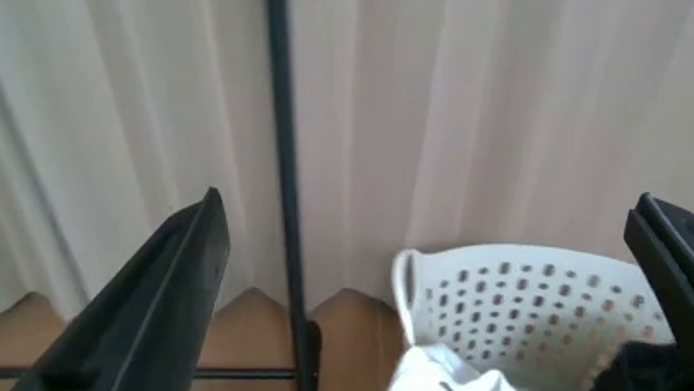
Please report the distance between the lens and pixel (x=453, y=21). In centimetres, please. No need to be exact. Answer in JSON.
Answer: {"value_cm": 80}
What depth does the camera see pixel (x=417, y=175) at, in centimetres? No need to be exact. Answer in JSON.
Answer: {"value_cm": 95}
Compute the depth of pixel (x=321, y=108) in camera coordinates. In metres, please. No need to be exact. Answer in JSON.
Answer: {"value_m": 0.91}
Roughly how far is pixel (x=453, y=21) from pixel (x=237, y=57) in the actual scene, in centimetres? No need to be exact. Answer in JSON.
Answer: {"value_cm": 33}
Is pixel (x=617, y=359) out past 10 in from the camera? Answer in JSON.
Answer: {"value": true}
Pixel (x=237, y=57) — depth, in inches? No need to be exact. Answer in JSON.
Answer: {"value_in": 34}
